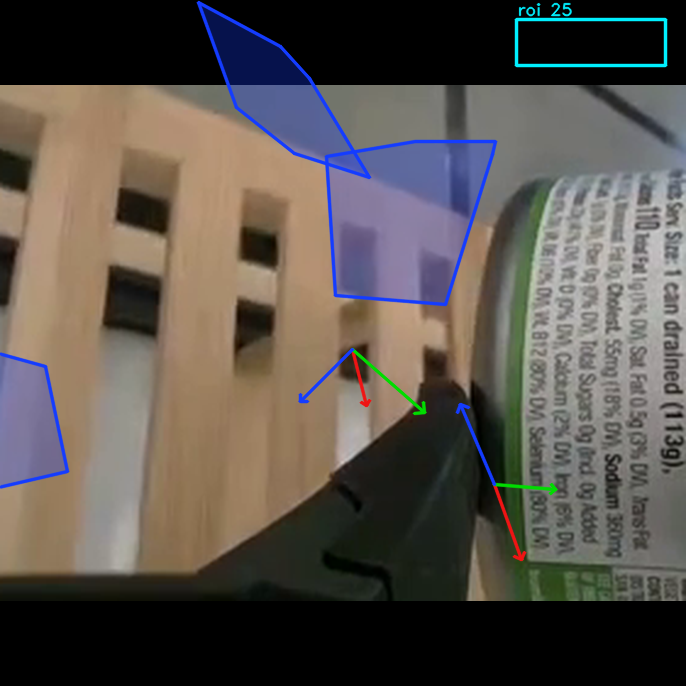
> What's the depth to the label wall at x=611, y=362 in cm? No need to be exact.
roughly 9 cm
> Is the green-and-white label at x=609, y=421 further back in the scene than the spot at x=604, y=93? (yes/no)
no
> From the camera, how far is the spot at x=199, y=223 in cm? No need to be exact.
roughly 18 cm
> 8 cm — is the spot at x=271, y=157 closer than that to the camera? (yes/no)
no
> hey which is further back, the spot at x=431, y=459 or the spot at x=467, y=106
the spot at x=467, y=106
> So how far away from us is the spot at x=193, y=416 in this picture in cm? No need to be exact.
roughly 17 cm
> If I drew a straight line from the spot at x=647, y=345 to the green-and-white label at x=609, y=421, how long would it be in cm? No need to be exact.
roughly 1 cm
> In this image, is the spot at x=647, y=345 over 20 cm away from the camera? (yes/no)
no
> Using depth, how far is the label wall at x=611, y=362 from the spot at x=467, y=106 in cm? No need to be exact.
roughly 195 cm
